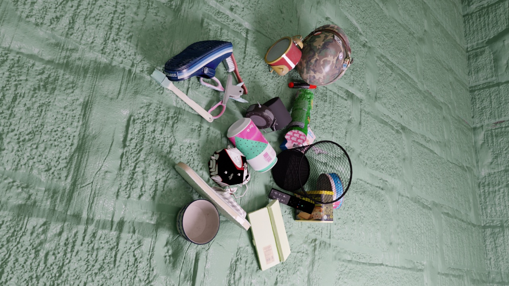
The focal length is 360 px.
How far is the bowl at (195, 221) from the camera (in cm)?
95.6
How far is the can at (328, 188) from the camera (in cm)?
129.0
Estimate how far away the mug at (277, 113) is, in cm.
123.1
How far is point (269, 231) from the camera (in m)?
1.10
